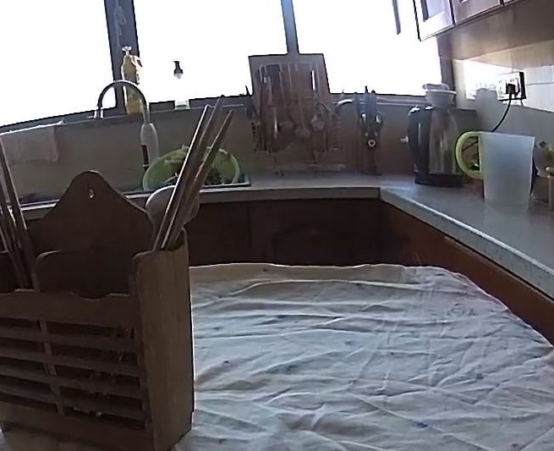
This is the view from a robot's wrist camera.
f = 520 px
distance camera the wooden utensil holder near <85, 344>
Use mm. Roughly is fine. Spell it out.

two hundred ninety-seven millimetres

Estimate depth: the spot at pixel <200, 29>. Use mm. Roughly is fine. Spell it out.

two thousand seven millimetres

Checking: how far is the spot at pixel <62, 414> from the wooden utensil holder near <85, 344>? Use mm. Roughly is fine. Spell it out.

sixty-four millimetres

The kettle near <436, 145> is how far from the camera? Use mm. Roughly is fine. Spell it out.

one thousand four hundred thirty-eight millimetres

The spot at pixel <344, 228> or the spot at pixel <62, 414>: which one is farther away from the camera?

the spot at pixel <344, 228>

